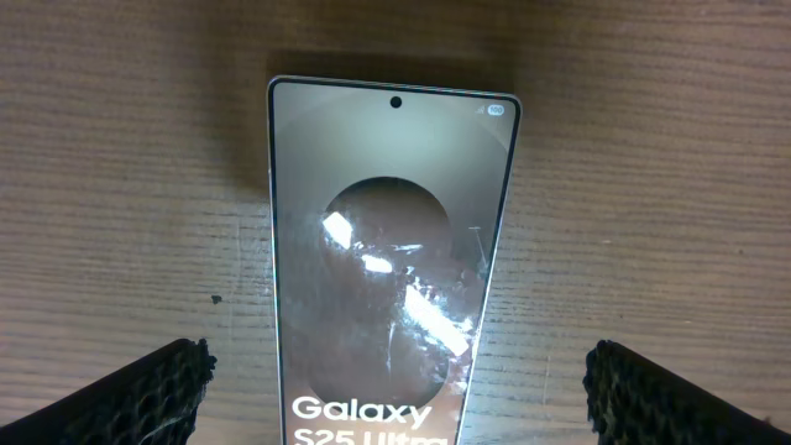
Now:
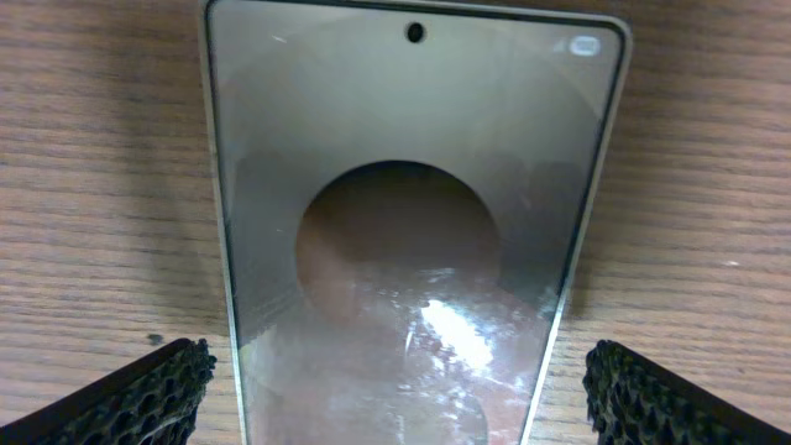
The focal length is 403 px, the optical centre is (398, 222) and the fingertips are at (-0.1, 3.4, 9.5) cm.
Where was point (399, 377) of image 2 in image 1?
[387, 320]
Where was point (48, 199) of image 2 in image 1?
[151, 202]
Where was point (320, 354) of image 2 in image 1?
[334, 304]
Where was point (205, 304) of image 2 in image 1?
[254, 273]
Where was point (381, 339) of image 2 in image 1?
[375, 293]
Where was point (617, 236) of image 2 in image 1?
[529, 224]
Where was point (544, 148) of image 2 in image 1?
[475, 169]
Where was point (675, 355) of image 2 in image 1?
[575, 306]
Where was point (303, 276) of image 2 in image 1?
[324, 250]
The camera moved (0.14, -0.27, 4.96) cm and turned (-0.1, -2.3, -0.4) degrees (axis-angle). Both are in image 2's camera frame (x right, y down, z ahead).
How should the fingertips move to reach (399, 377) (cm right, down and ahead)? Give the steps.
Same point in image 1: (387, 320)
Lens distortion: small
Corrected for the turn = (387, 320) rotated by (0.1, 2.3, 0.4) degrees = (403, 319)
Parallax in y = 319 - 377 = -58 px
Pixels from centre = 319 - 222 = 97 px
Depth = (focal length * move down - pixels from centre * move ahead) / parallax = (403 * (-0.27) - 97 * 4.96) / (-58) = (-108.81 - 481.12) / (-58) = -589.93 / (-58) = 10.2 cm
Right of the camera = (x - centre x) * depth / focal length = (399 - 398) * 10.2 / 403 = 0.0 cm
Down from the camera = (y - centre y) * depth / focal length = (377 - 222) * 10.2 / 403 = 3.9 cm
Offset = (right, down, depth) - fingertips = (0.0, 3.9, 10.2) - (-0.1, 3.4, 9.5) = (0.1, 0.5, 0.7) cm
Between the fingers? yes
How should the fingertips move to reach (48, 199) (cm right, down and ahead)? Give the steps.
Same point in image 1: (151, 202)
Lens distortion: small
Corrected for the turn = (151, 202) rotated by (0.1, 2.3, 0.4) degrees = (173, 200)
Parallax in x = 173 - 48 = 125 px
Pixels from centre = 173 - 398 = -225 px
Depth = (focal length * move right - pixels from centre * move ahead) / parallax = (403 * 0.14 - (-225) * 4.96) / 125 = (56.42 - (-1116)) / 125 = 1172.42 / 125 = 9.4 cm
Right of the camera = (x - centre x) * depth / focal length = (48 - 398) * 9.4 / 403 = -8.2 cm
Down from the camera = (y - centre y) * depth / focal length = (199 - 222) * 9.4 / 403 = -0.5 cm
Offset = (right, down, depth) - fingertips = (-8.2, -0.5, 9.4) - (-0.1, 3.4, 9.5) = (-8.1, -3.9, -0.1) cm
Between the fingers? no
